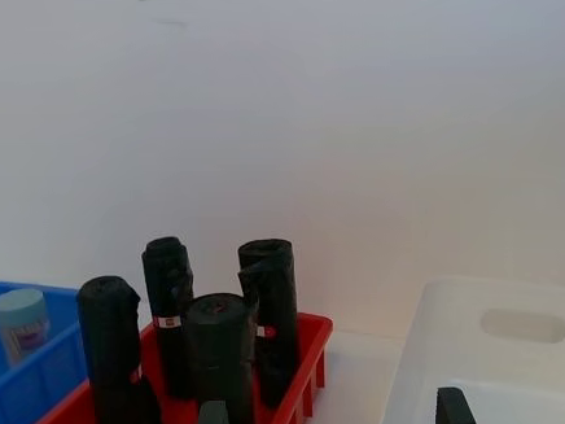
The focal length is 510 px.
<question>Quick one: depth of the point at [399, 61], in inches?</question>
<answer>Depth: 19.8 inches.</answer>
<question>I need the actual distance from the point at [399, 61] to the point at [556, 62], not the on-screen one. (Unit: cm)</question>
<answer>I get 14.2 centimetres.</answer>
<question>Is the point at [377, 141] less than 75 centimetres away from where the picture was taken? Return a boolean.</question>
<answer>true</answer>
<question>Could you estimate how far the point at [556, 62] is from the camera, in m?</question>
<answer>I'd say 0.453 metres.</answer>
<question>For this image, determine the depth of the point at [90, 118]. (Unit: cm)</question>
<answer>It's about 64.7 centimetres away.</answer>
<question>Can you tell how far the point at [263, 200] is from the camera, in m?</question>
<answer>I'd estimate 0.600 metres.</answer>
